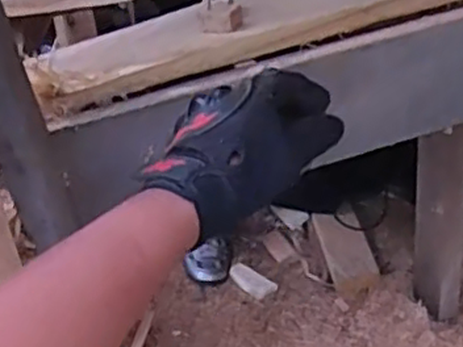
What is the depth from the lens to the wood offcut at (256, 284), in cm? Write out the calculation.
Opposite edges: (231, 267), (273, 293)
Real span across the line of sight ≈ 10.1 cm
Span in the image = √((273 - 231)² + (293 - 267)²) = 49 px
Focal length ≈ 740 px
Distance from the camera = focal length × real span / span in the image = 740 × 10.1 / 49 = 152.5 cm
